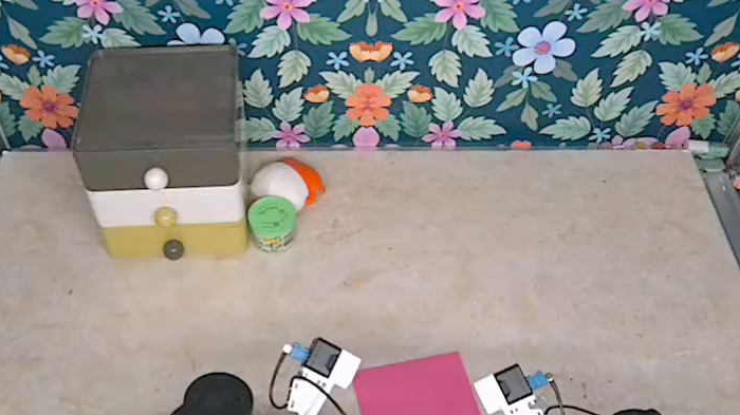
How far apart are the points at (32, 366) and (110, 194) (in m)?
0.242
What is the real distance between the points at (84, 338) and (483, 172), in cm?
63.5
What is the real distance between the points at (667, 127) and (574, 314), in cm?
39.8
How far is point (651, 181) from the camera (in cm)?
120.3
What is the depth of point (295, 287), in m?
1.074
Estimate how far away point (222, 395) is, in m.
0.630
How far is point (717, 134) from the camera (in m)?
1.247
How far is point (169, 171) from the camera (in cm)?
95.5
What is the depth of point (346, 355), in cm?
71.1
